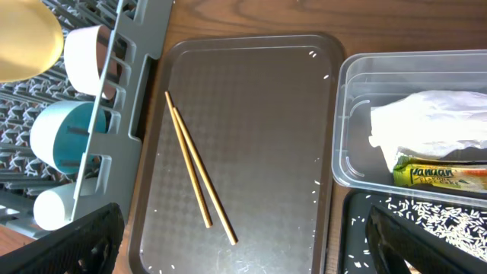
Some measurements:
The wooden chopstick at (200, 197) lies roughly 29.9 cm from the fingertips.
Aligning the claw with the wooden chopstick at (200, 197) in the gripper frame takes 6.4 cm to the left and 17.3 cm down.
